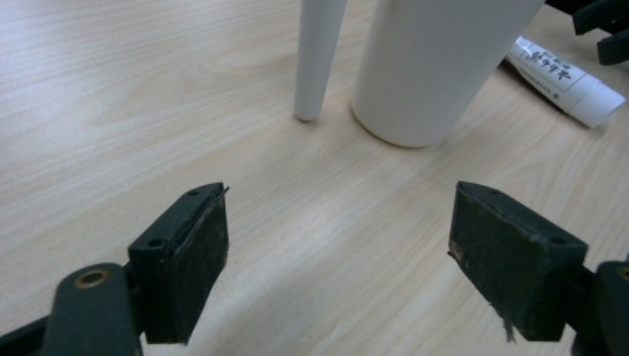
Q: Camera distance of the spot at pixel (208, 71)?
A: 0.220m.
Q: does the spot at pixel (346, 226) exceed 0.2m in distance from the camera
A: No.
Q: please estimate depth for the spot at pixel (371, 251)
A: 0.157m.
Q: At what distance from the camera does the spot at pixel (419, 334) appear?
A: 0.136m.
Q: Of the two, the spot at pixel (95, 246) and the spot at pixel (355, 71), which one is farther back?
A: The spot at pixel (355, 71).
Q: What distance is the spot at pixel (252, 226) from the camera at?
A: 0.155m.
